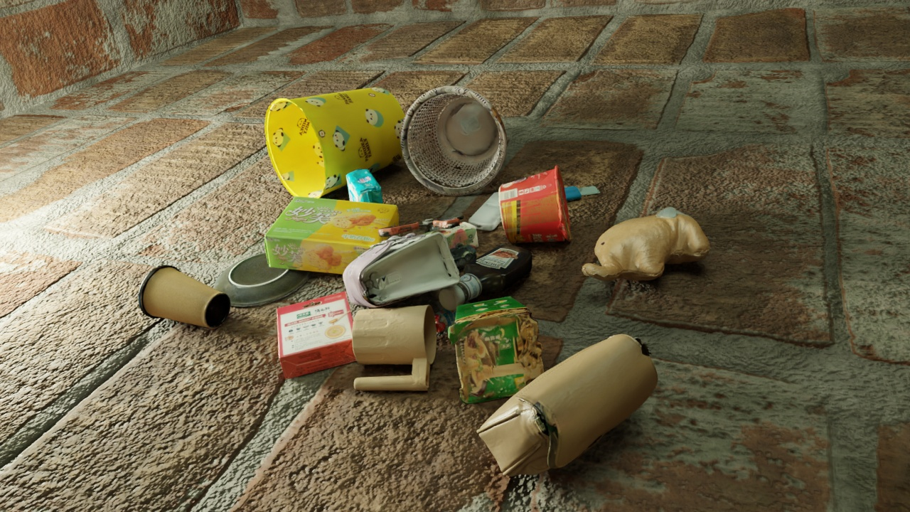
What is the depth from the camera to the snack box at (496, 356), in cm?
87.9
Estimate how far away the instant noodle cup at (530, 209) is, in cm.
116.2
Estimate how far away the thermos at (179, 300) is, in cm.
108.1
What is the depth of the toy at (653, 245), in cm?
104.6
